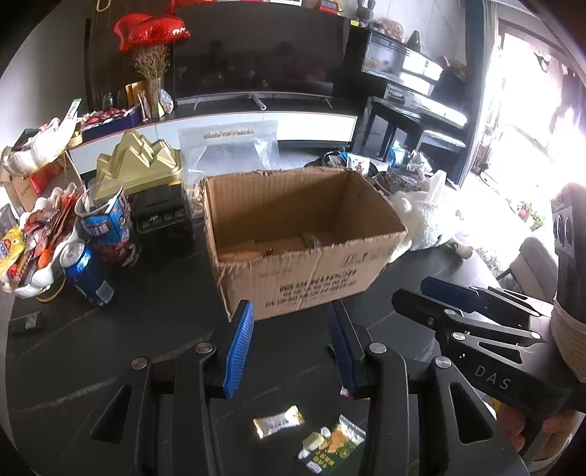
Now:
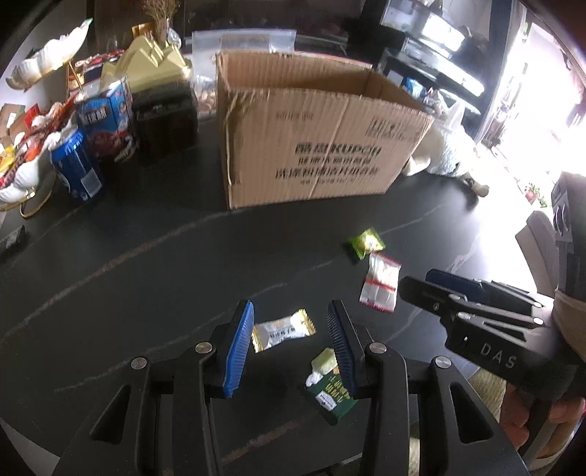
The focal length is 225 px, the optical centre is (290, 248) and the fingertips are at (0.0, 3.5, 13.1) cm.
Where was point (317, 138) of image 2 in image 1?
[297, 280]
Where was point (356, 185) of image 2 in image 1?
[337, 294]
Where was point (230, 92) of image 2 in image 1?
[218, 267]
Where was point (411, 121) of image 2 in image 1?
[384, 244]
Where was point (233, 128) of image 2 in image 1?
[225, 287]
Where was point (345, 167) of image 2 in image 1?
[325, 288]
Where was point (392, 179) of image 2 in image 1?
[372, 281]
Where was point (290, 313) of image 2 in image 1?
[284, 410]
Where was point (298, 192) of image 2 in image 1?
[286, 309]
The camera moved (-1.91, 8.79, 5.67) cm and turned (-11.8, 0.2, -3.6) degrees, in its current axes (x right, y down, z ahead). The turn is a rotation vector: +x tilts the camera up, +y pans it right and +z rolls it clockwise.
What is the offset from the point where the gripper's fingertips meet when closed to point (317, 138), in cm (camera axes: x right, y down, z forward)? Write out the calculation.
Same point in image 1: (297, 280)
Lens distortion: too large to triangulate
Estimated depth ≈ 19.3 cm
Right of the camera ≈ 2.6 cm
Down from the camera ≈ -10.4 cm
Offset = (right, down, depth) - fingertips = (2.6, -10.4, 19.3) - (0.0, 3.5, 13.1) = (2.6, -13.9, 6.2) cm
Would closing now pinch that exact spot? no
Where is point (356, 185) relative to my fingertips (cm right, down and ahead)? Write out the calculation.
Same point in image 1: (337, 294)
Lens distortion: too large to triangulate
Estimated depth ≈ 27.9 cm
Right of the camera ≈ 8.7 cm
Down from the camera ≈ -8.4 cm
Offset = (right, down, depth) - fingertips = (8.7, -8.4, 27.9) - (0.0, 3.5, 13.1) = (8.7, -11.9, 14.8) cm
Would closing now pinch that exact spot? no
